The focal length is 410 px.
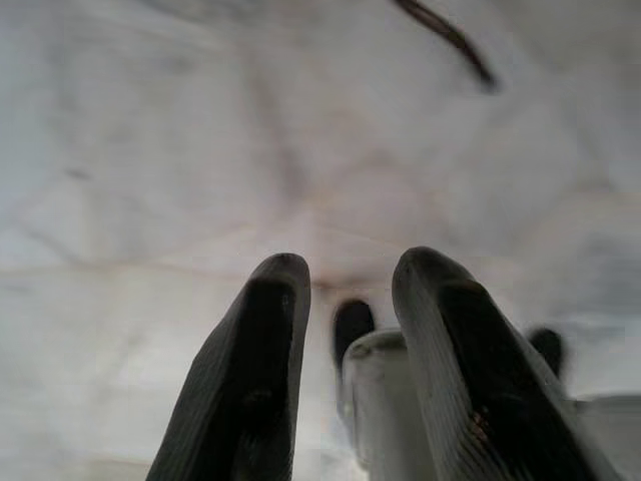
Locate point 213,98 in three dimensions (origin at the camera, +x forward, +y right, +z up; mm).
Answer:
(785, -211, 270)

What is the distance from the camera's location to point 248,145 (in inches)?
30.32

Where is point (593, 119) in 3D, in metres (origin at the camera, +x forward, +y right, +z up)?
(0.784, 0.518, 0.230)

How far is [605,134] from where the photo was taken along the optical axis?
2.560 ft

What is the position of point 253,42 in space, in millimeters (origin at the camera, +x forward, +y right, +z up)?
(794, -136, 382)

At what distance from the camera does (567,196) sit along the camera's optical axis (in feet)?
2.497

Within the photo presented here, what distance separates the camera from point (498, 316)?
75mm

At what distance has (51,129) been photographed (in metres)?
0.802

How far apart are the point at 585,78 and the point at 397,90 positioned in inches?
14.59

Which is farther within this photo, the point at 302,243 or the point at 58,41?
the point at 58,41

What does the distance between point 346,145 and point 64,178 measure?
0.546m

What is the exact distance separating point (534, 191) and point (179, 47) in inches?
28.89

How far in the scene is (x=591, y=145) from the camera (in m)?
0.778

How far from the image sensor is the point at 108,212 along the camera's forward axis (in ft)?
2.539

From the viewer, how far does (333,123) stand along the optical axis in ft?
2.521

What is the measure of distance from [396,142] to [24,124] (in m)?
0.729

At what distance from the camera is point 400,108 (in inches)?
30.35

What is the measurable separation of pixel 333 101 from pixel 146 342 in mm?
553

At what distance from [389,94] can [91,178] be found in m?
0.591
